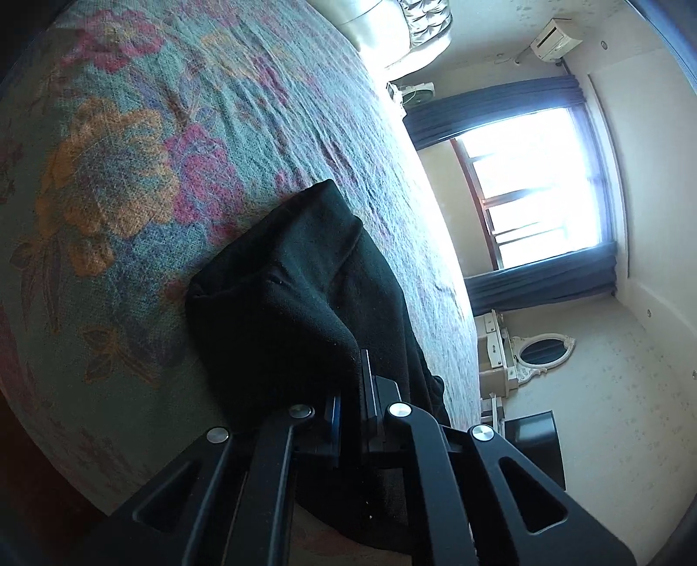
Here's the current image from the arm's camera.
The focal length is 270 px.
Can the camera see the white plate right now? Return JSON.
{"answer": false}

Locate a dark screen with one point. Return JSON.
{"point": [532, 449]}

